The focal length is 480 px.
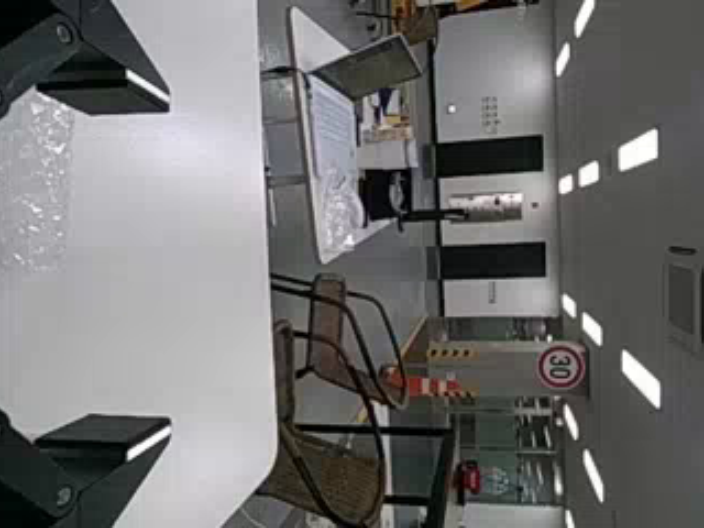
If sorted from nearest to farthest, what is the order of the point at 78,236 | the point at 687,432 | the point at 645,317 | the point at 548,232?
the point at 78,236 < the point at 687,432 < the point at 645,317 < the point at 548,232

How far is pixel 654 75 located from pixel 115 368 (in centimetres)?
530.3

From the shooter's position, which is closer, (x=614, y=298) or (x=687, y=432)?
(x=687, y=432)

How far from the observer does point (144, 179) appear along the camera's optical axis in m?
0.445

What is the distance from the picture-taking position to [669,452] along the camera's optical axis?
405.7cm

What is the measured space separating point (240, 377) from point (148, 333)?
0.547 ft

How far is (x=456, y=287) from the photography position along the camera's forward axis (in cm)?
994.7

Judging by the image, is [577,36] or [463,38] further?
[463,38]

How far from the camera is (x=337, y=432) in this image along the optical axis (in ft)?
7.022

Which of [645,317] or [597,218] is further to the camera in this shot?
[597,218]

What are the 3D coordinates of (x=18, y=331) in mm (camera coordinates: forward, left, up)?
(331, 219, -44)

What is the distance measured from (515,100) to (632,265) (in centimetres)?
543.0

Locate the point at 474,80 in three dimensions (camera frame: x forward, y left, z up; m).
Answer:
(9.494, -2.485, 3.738)

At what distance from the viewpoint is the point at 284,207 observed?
9.096ft

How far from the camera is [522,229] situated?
952.2 cm

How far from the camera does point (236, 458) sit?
1.859ft

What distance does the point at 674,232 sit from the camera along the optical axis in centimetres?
388.7

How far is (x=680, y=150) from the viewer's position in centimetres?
373.4

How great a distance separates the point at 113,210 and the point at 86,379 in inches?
5.35

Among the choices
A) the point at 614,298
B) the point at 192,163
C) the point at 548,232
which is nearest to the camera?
the point at 192,163

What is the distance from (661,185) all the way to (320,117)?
4203mm

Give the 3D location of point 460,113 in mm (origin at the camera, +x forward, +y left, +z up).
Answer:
(9620, -2239, 3094)

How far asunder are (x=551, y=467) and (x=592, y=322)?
460.2 centimetres
